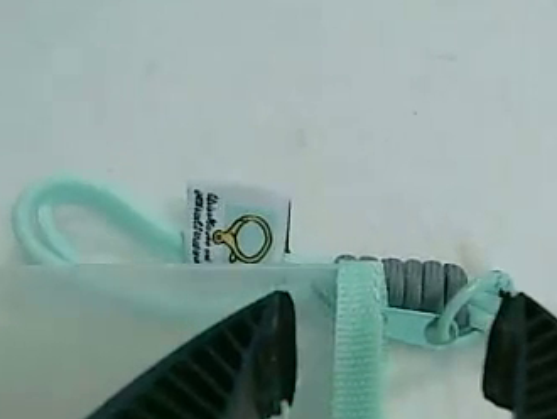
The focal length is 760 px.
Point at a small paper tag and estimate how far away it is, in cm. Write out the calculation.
Pixel: (238, 222)
Endpoints: (236, 262), (238, 184)
Span in pixels = √((238 − 236)² + (262 − 184)²) = 78 px
Actual span ≈ 2.1 cm
Distance = focal length × actual span / span in pixels = 760 × 2.1 / 78 = 20.5 cm
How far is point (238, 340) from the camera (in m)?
0.122
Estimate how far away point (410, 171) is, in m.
0.229
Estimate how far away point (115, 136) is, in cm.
24.3
